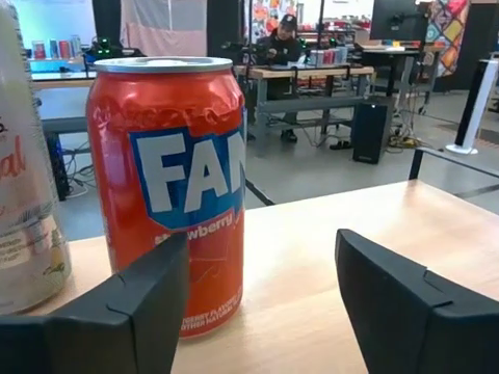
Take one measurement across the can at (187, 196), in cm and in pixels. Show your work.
True size ≈ 6.0 cm
Edge pixels: (100, 196), (243, 196)
Size in pixels = 243 - 100 = 143 px
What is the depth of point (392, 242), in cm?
23.9
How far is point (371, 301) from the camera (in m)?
0.081
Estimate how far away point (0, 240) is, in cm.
15.6
